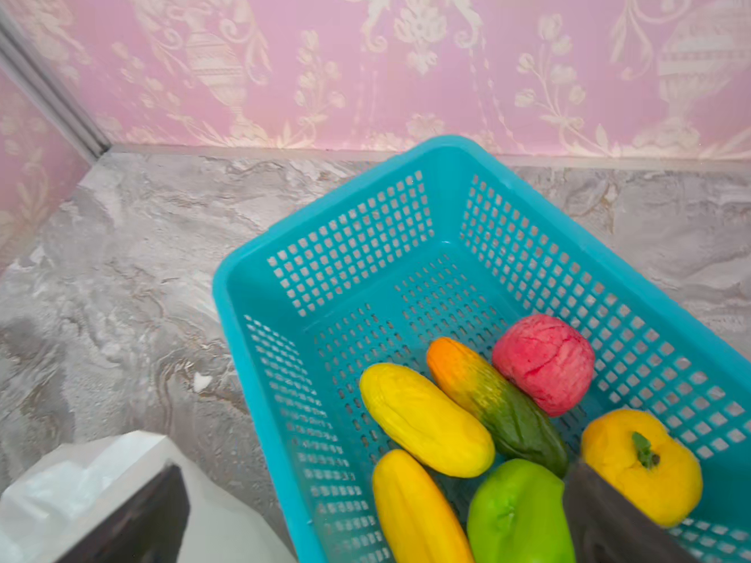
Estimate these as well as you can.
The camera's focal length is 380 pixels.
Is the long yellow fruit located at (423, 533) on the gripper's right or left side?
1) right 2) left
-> 1)
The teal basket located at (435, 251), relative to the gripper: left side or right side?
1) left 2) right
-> 2)
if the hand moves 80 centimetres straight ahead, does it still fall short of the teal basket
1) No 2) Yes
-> 1)
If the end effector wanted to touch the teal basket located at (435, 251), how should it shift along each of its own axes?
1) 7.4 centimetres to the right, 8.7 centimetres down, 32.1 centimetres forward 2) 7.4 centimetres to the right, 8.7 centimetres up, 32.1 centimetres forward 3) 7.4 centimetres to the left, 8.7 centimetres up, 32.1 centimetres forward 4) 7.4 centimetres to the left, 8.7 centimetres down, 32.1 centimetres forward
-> 1)
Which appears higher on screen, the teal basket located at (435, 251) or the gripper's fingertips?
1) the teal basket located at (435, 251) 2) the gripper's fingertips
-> 1)
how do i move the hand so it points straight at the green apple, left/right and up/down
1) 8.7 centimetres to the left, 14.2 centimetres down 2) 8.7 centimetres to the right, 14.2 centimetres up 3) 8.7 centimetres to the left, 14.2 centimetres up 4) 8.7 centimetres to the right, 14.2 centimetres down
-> 4)
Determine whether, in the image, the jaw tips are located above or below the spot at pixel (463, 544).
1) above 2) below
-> 1)
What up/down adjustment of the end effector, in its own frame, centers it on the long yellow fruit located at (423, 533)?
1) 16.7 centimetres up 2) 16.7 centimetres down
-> 2)
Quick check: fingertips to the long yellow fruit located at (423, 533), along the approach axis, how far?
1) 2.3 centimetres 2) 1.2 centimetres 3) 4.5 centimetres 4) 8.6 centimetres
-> 4)
